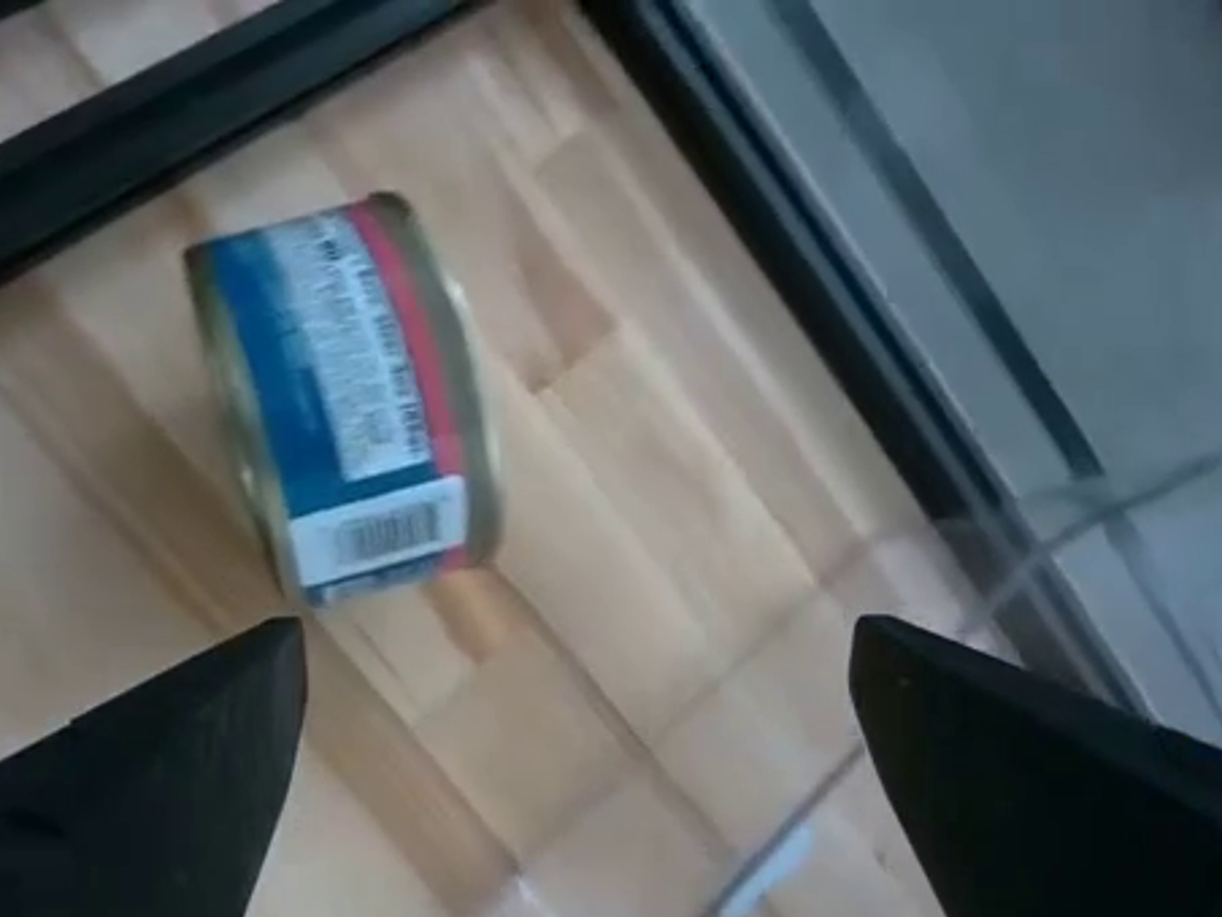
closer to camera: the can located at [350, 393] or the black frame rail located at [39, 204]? the can
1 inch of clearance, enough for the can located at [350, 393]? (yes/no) no
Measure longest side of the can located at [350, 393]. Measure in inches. 3 inches
